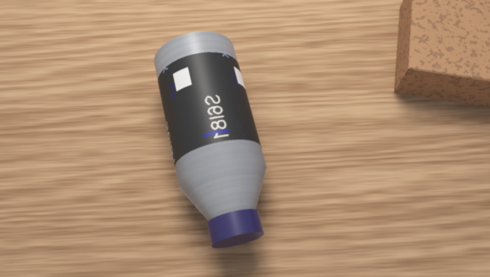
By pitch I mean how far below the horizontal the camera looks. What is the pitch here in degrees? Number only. 68
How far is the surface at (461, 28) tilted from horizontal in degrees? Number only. 0
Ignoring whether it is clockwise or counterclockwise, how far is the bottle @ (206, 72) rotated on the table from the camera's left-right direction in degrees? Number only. 76
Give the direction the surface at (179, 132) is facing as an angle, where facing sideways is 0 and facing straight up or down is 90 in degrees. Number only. 45
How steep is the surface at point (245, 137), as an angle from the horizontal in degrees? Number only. 40
